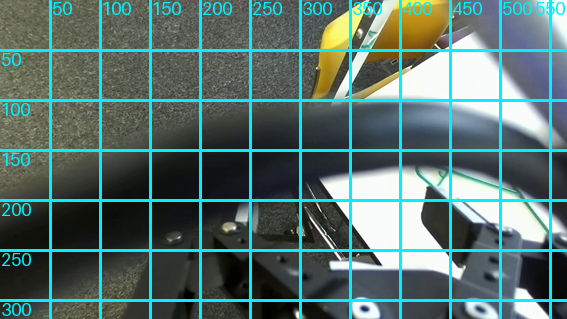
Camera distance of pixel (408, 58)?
3.3 feet
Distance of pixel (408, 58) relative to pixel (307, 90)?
2.0 feet
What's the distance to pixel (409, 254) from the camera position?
1.9 feet
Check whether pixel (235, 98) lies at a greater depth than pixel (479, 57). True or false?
true
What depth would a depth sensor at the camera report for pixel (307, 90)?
5.1 feet
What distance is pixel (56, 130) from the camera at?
4.5 feet
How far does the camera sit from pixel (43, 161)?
4.3 feet
